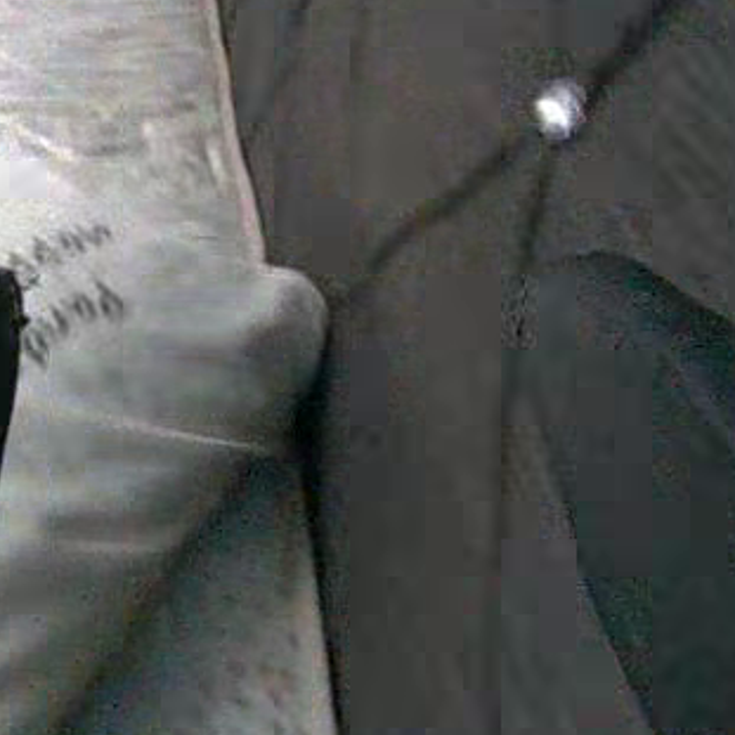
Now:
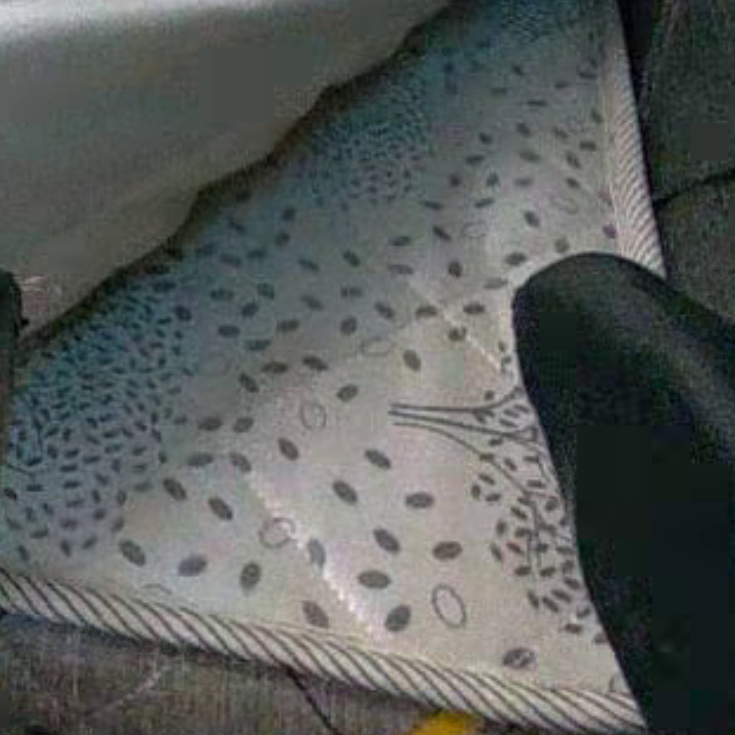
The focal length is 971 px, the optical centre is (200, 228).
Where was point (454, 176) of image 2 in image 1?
[185, 733]
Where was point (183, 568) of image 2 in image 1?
out of view
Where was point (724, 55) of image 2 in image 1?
[367, 624]
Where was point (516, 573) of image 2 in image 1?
out of view
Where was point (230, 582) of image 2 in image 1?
out of view
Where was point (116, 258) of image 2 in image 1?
out of view
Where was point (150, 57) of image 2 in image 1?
out of view
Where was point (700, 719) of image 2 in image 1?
on the gripper
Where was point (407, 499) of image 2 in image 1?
out of view
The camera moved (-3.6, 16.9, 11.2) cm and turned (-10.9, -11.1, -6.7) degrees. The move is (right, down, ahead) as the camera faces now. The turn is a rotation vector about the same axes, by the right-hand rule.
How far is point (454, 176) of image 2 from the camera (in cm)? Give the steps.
Same point in image 1: (185, 733)
Lens distortion: small
Corrected for the turn = (185, 733) rotated by (10.9, 11.1, 6.7) degrees = (324, 527)
Shift in y = 527 - 176 = 351 px
Pixels from centre = 527 - 228 = 299 px
Depth = (focal length · move down - pixels from centre · move ahead) / shift = (971 · 16.9 - 299 · 11.2) / 351 = (16409.9 - 3348.8) / 351 = 13061.1 / 351 = 37.2 cm
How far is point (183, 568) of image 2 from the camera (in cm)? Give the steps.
Same point in image 1: out of view, so can't triangulate
Depth ≈ 26.2 cm
